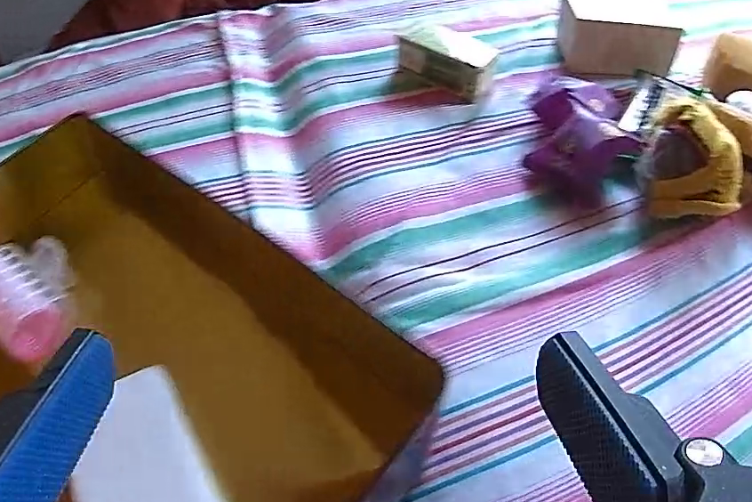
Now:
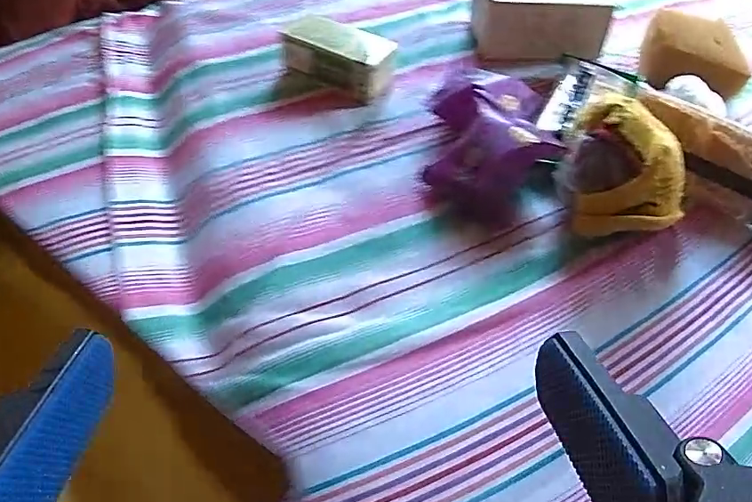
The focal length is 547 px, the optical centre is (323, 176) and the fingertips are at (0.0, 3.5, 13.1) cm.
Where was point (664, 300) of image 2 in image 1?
[723, 277]
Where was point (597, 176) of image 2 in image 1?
[671, 165]
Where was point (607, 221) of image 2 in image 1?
[678, 204]
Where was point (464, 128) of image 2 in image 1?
[559, 124]
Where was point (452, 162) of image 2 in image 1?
[551, 150]
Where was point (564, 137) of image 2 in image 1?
[643, 135]
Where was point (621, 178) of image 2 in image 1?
[692, 167]
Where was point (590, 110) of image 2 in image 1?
[666, 110]
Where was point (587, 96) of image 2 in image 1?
[660, 104]
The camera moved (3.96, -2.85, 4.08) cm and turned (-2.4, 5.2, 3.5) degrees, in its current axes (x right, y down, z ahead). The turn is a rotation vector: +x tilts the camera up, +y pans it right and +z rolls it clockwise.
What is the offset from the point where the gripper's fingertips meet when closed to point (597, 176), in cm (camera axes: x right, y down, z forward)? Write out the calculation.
In image 1: (671, 165)
Lens distortion: too large to triangulate
Depth ≈ 23.6 cm
Right of the camera ≈ 13.0 cm
Down from the camera ≈ 0.0 cm
From the fingertips = (right, down, depth) - fingertips = (13.0, 0.0, 23.6) - (0.0, 3.5, 13.1) = (13.0, -3.5, 10.5) cm
Is that point where the fingertips would close? no
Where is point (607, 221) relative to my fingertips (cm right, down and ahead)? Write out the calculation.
In image 1: (678, 204)
Lens distortion: large, but it mostly cancels out here
With the camera's turn undone = (678, 204) rotated by (2.4, -5.2, -3.5) degrees = (611, 161)
Shift in y = 161 - 221 = -60 px
Pixels from centre = 161 - 176 = -15 px
Depth = (focal length · move down - pixels from centre · move ahead) / shift = (547 · (-2.85) - (-15) · 4.08) / (-60) = (-1558.95 - (-61.2)) / (-60) = -1497.75 / (-60) = 25.0 cm
Right of the camera ≈ 14.4 cm
Down from the camera ≈ 2.2 cm
From the fingertips = (right, down, depth) - fingertips = (14.4, 2.2, 25.0) - (0.0, 3.5, 13.1) = (14.4, -1.3, 11.9) cm
Is that point where the fingertips would close? no
